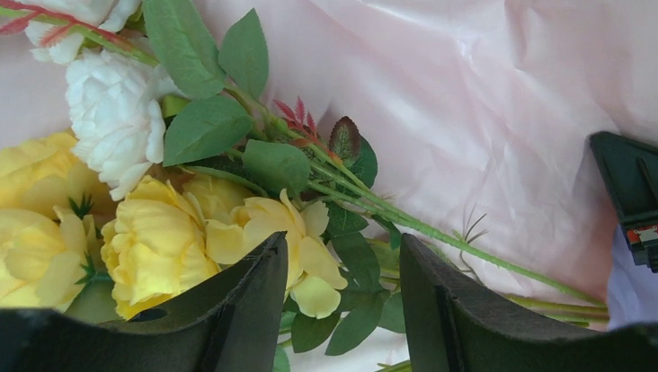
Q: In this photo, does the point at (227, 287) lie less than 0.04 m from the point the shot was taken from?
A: No.
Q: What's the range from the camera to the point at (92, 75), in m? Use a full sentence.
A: The estimated depth of the point at (92, 75) from the camera is 0.153 m.
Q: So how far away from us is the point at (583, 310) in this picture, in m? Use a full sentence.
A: From where the picture was taken, the point at (583, 310) is about 0.311 m away.
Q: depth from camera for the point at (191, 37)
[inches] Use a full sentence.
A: In this image, the depth of the point at (191, 37) is roughly 6.1 in.
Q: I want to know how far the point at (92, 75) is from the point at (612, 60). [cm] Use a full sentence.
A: Measured in 3D, the distance from the point at (92, 75) to the point at (612, 60) is 34.7 cm.
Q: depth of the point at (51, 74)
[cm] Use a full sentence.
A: The point at (51, 74) sits 19.9 cm from the camera.
